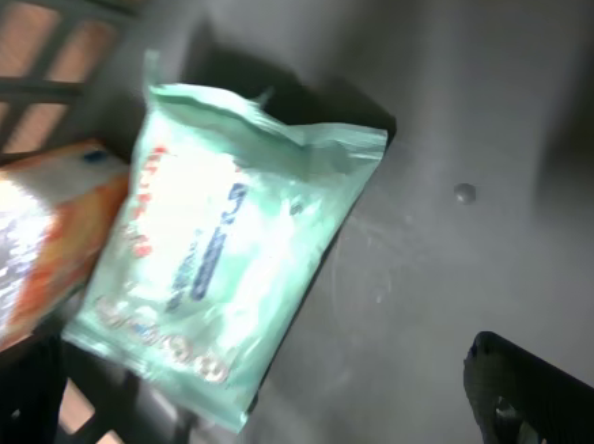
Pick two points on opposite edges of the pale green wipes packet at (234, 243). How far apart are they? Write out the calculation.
Physical size ≈ 7.0 cm
Edges: (131, 190), (309, 282)
Size in the image = √((309 - 131)² + (282 - 190)²) = 200 px
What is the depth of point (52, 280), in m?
0.16
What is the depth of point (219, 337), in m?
0.16
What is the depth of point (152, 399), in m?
0.20
